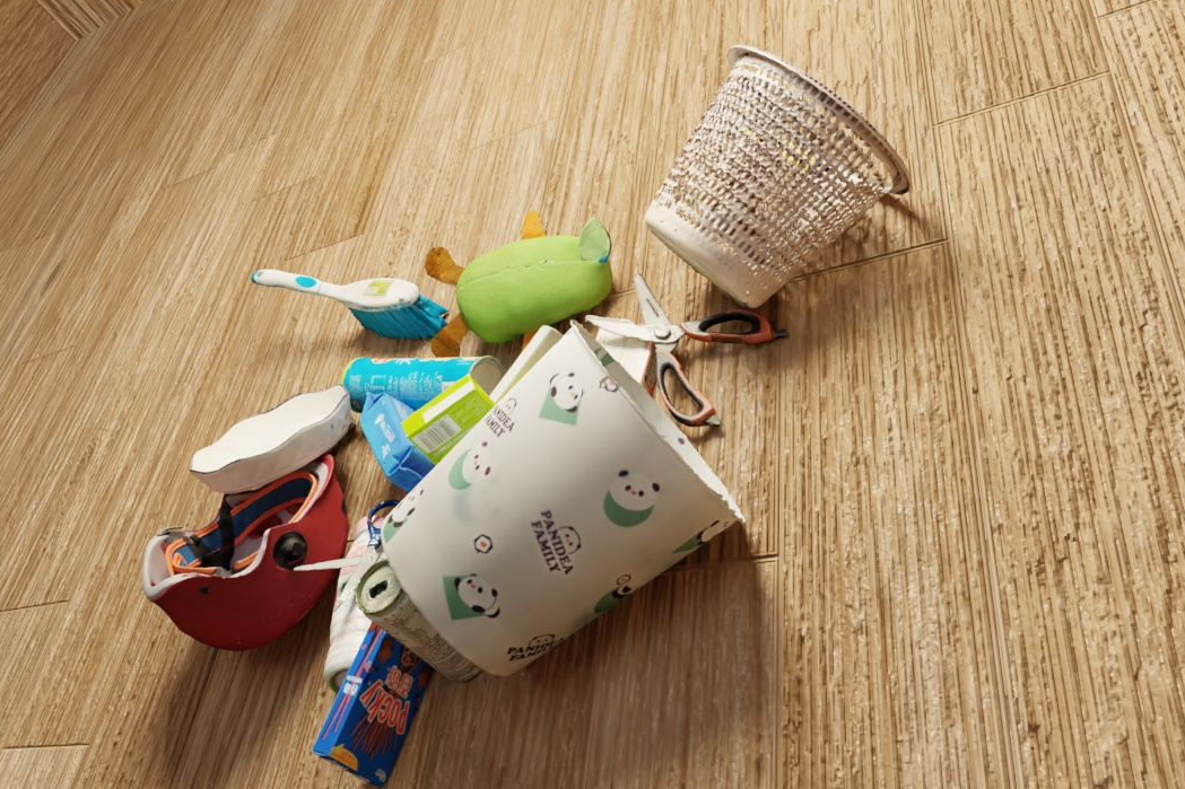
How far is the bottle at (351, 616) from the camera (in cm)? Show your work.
Edge pixels: (363, 519), (334, 691)
Real size parallel to the image plane ≈ 18.2 cm
Size in pixels = √((363 − 334)² + (691 − 519)²) = 174 px
Focal length ≈ 1040 px
Distance from the camera = focal length × real size / size in pixels = 1040 × 18.2 / 174 = 108.8 cm
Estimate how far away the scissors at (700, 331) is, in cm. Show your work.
Edge pixels: (585, 317), (718, 414)
Real size parallel to the image plane ≈ 17.1 cm
Size in pixels = √((718 − 585)² + (414 − 317)²) = 165 px
Distance from the camera = focal length × real size / size in pixels = 1040 × 17.1 / 165 = 107.8 cm
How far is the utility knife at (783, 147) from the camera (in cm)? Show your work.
Edge pixels: (731, 125), (821, 156)
Real size parallel to the image plane ≈ 11.2 cm
Size in pixels = √((821 − 731)² + (156 − 125)²) = 95 px
Distance from the camera = focal length × real size / size in pixels = 1040 × 11.2 / 95 = 122.6 cm
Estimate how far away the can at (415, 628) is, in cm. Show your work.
Edge pixels: (366, 569), (462, 681)
Real size parallel to the image plane ≈ 13.7 cm
Size in pixels = √((462 − 366)² + (681 − 569)²) = 148 px
Distance from the camera = focal length × real size / size in pixels = 1040 × 13.7 / 148 = 96.3 cm
